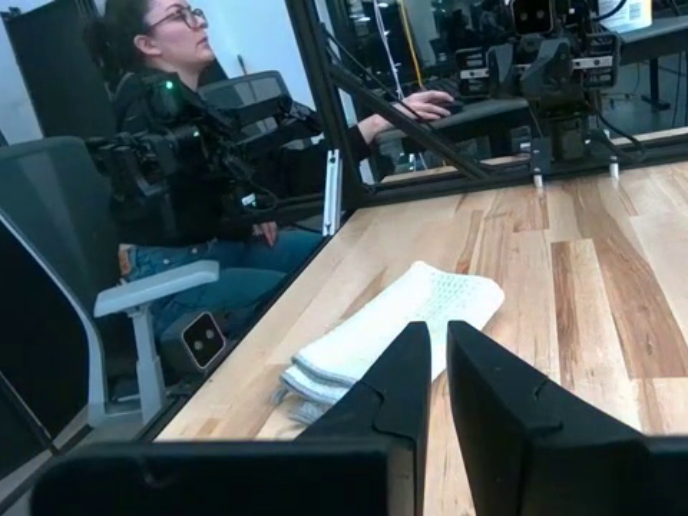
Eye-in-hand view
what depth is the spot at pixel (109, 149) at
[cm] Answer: Close to 71.8 cm.
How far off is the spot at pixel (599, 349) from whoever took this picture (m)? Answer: I'd say 0.331 m.
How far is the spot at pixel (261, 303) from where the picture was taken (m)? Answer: Its depth is about 0.570 m.
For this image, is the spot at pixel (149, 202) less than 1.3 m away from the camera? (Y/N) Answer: Y
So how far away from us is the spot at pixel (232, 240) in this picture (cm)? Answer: 94.4 cm or so.
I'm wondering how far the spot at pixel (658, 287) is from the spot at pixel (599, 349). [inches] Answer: Approximately 3.9 in.
